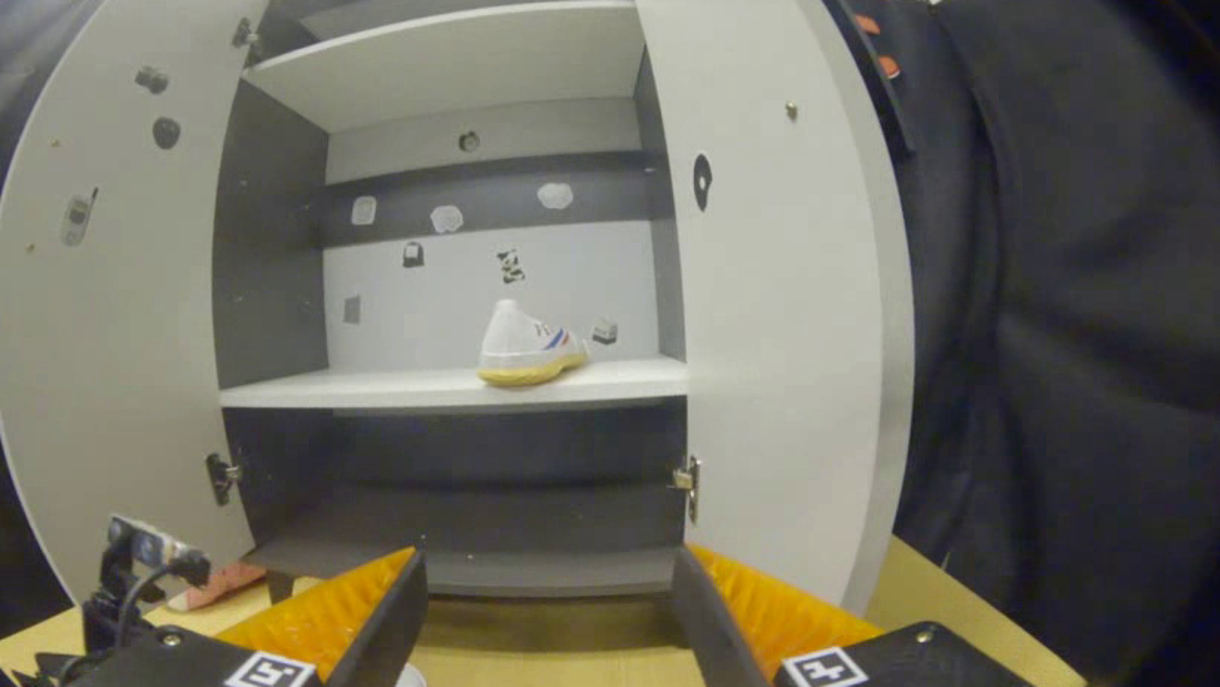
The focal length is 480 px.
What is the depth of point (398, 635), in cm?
10.7
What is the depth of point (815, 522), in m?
0.17
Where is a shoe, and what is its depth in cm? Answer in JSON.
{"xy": [529, 351], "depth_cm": 40.0}
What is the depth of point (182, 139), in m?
0.34
